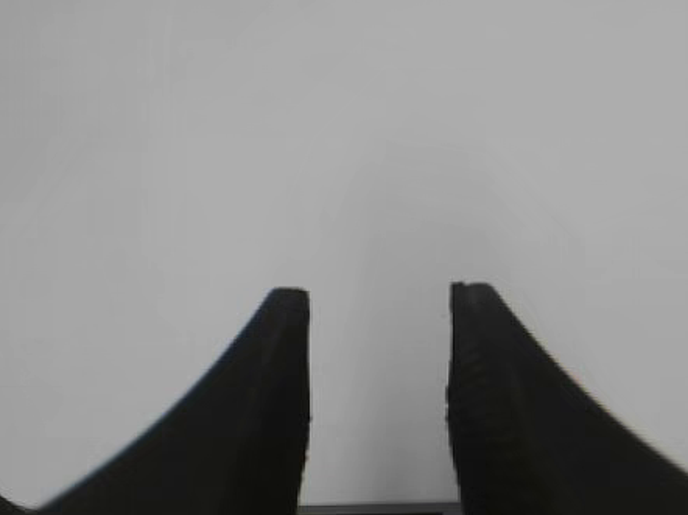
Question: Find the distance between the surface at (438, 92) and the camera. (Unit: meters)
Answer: Looks like 0.461 meters.

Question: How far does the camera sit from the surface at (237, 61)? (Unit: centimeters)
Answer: Approximately 47.3 centimeters.

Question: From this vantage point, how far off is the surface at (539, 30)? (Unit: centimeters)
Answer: Looks like 48.9 centimeters.

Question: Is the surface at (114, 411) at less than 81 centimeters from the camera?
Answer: Yep

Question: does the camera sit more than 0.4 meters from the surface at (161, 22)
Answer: Yep

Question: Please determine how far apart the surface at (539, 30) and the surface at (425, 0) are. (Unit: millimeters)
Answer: Roughly 79 millimeters in a straight line.

